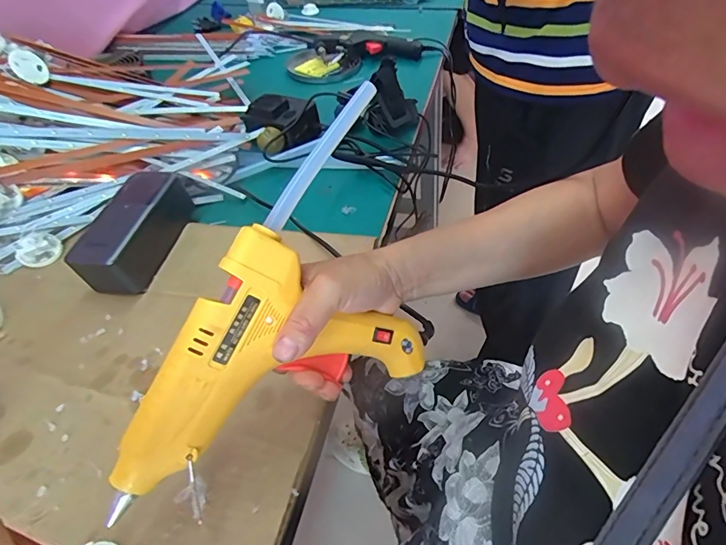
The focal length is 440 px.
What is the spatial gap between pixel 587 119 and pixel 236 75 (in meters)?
0.548

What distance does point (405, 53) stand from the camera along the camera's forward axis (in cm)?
81.5

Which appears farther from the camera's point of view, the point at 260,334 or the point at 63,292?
the point at 63,292

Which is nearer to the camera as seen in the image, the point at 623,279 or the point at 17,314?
the point at 623,279

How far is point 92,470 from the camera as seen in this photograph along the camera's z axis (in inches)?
12.97

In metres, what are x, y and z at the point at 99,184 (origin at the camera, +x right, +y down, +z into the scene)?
(-0.301, -0.102, 0.542)

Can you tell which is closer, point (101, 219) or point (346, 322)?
point (346, 322)

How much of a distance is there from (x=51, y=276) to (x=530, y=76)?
0.587 m

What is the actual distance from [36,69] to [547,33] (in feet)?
2.072

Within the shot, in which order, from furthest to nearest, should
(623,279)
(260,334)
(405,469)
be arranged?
(405,469) > (260,334) > (623,279)

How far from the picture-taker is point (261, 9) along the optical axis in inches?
41.75

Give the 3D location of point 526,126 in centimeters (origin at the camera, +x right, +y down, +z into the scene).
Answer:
(21.9, -19.5, 56.2)

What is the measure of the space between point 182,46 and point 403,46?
426 millimetres

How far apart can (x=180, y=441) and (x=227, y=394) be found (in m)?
0.035

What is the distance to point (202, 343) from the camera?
0.887ft

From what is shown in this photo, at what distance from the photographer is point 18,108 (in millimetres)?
532

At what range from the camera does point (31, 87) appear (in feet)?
1.873

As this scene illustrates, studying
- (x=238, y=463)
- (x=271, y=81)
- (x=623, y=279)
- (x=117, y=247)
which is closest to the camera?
(x=623, y=279)

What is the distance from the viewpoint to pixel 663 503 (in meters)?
0.125

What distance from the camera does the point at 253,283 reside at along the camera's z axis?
10.99 inches

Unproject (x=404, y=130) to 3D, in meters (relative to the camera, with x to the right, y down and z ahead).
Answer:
(0.059, -0.197, 0.604)

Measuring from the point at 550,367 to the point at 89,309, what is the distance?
42.2cm

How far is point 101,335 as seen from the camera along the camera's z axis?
1.379 feet
